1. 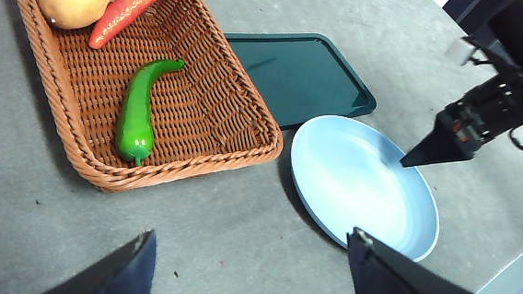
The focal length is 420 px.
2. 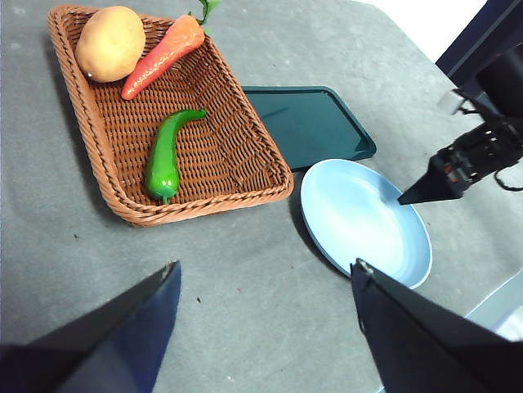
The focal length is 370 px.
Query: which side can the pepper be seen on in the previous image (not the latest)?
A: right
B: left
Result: B: left
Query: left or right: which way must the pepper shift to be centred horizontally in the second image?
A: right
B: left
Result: A: right
